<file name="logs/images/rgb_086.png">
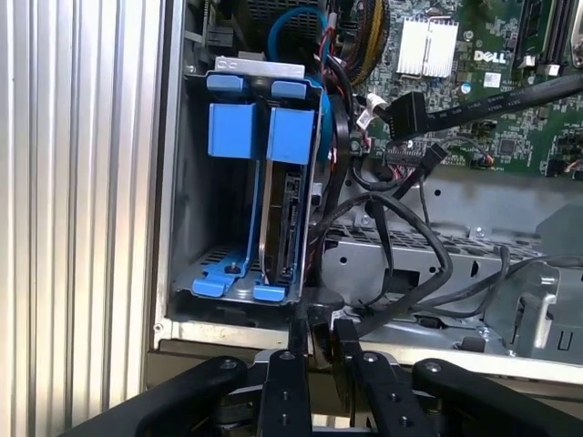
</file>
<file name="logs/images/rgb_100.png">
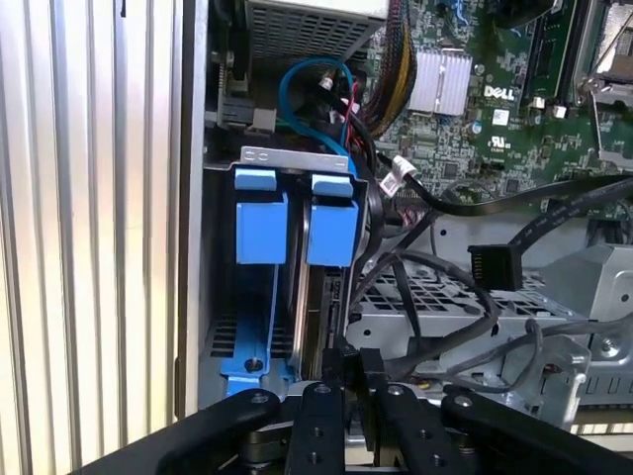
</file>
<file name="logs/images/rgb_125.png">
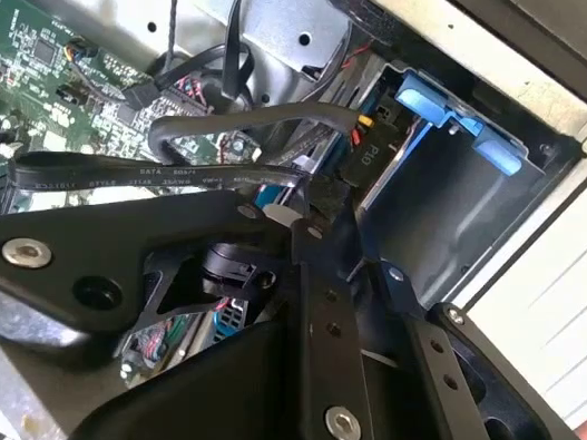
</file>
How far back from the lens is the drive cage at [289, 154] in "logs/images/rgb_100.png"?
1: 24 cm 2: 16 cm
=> 2
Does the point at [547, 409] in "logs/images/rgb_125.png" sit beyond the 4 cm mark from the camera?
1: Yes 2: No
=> 1
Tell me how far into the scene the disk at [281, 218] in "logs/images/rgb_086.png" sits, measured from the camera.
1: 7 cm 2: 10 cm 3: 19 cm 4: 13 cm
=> 3
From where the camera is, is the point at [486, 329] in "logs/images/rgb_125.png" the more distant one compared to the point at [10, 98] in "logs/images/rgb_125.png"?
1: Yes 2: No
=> 1
